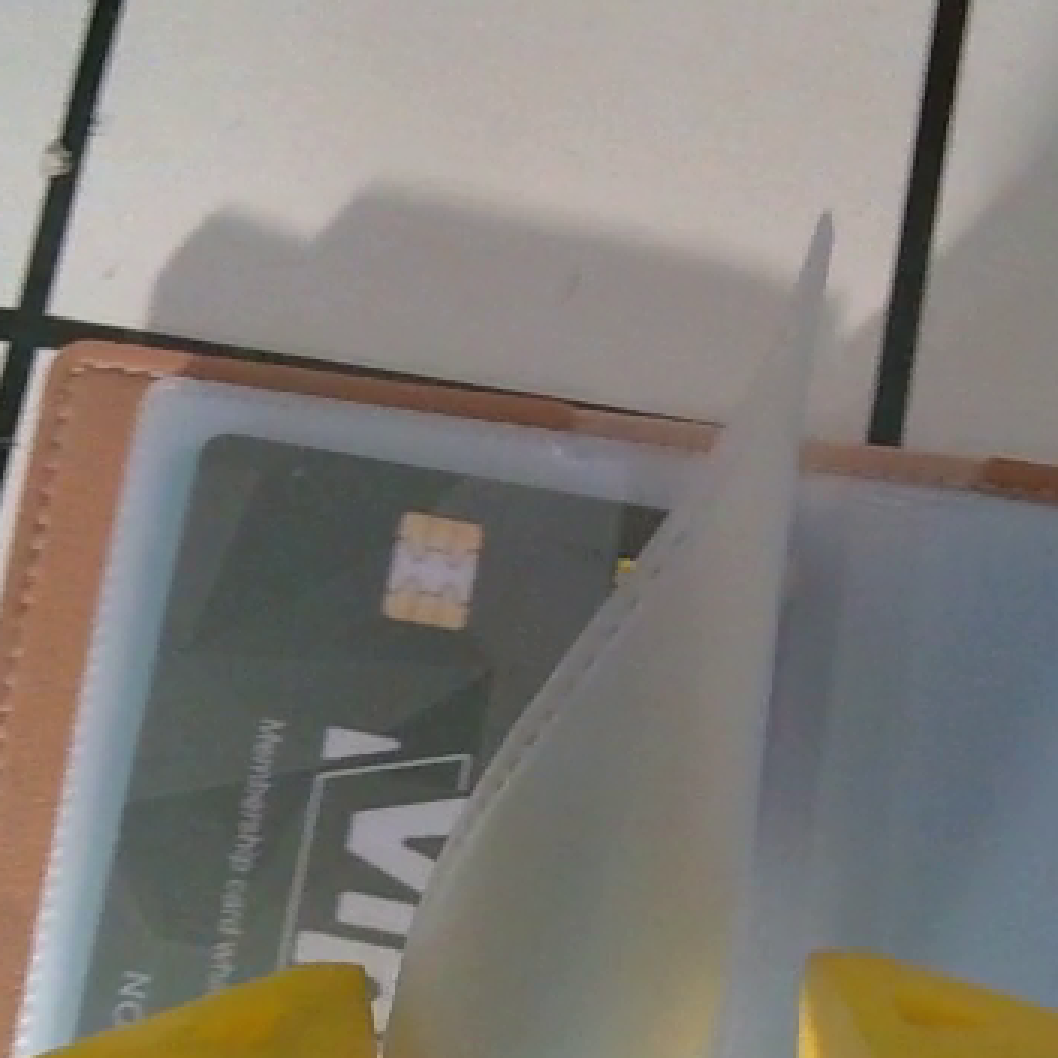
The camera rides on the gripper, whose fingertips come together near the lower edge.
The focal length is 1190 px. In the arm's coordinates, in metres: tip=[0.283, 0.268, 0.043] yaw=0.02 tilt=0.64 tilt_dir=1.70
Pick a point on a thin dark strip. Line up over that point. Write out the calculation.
Thin dark strip: pixel (950, 43)
Spot straight below the gripper: (584, 1021)
Gap right in the image: about 0.042 m
Gap up in the image: about 0.101 m
Image right, in the arm's axes = (cos(yaw), sin(yaw)) = (cos(0.02), sin(0.02)) = (1.000, 0.020)
Image up, in the arm's axes = (-sin(yaw), cos(yaw)) = (-0.020, 1.000)
Move = gap right * image right + gap up * image up = 0.042 * (1.000, 0.020) + 0.101 * (-0.020, 1.000) = (0.040, 0.102) m
Goal = tip + move = (0.283, 0.268) + (0.040, 0.102) = (0.323, 0.370) m
Distance to move = sqrt(0.040^2 + 0.102^2) = 0.110 m
Lined up to begin with (within 0.02 m)? 0.110 >= 0.02, so no
